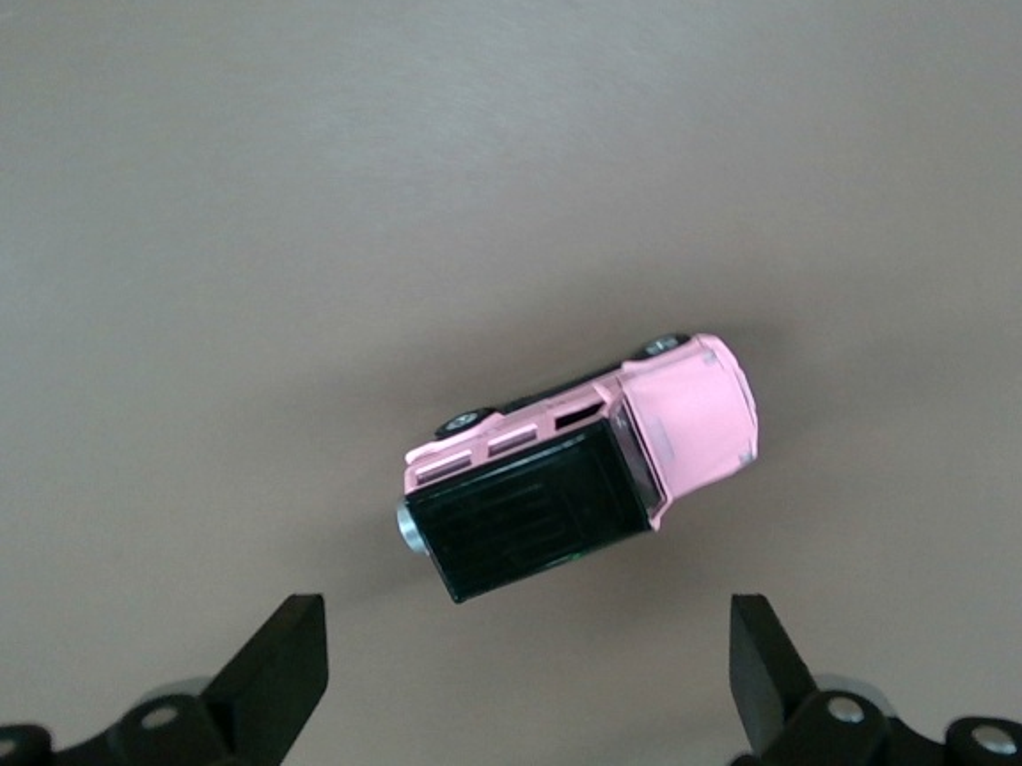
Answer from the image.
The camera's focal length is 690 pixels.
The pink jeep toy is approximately 5.9 cm in width.
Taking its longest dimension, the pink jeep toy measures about 12.9 cm.
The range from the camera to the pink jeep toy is 22.2 cm.
